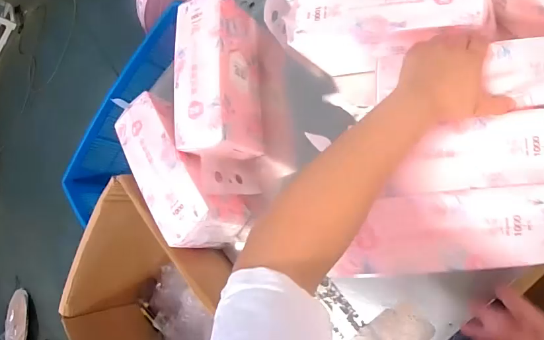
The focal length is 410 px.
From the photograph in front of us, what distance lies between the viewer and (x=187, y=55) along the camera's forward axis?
1.964ft

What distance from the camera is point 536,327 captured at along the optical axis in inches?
11.74

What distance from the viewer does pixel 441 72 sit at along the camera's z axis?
364mm

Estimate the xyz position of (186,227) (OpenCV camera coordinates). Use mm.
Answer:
(-120, 74, 550)

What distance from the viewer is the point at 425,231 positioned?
40.0 cm

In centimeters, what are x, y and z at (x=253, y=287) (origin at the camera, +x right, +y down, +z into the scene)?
(-1.5, 7.8, 27.1)

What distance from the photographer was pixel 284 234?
303 mm

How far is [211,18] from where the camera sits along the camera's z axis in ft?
1.950

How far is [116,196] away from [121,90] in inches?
30.88

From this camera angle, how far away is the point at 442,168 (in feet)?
1.324

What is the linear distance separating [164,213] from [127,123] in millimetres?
174

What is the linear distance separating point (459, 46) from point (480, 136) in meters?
0.101

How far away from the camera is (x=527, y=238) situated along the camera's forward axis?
348 mm

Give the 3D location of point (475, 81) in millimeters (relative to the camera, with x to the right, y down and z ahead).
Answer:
(202, -97, 375)

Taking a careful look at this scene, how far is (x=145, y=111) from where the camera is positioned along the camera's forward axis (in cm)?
61.9
